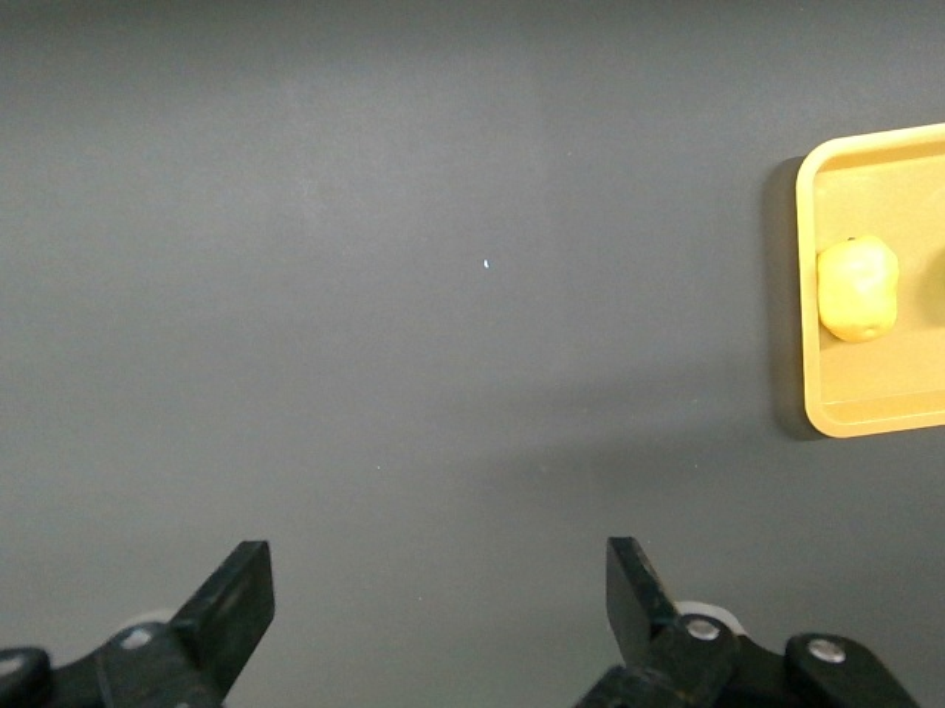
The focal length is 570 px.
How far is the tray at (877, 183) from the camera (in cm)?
49.9
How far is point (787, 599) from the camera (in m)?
0.578
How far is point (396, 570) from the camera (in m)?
0.574
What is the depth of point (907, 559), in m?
0.570
